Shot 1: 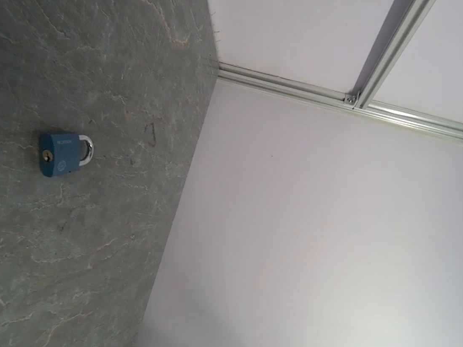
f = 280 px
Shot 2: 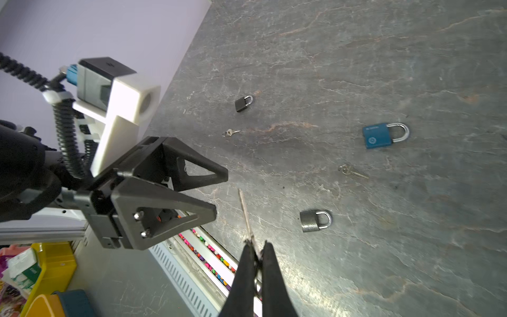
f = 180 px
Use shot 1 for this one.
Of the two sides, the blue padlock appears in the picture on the left.
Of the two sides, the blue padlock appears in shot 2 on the right.
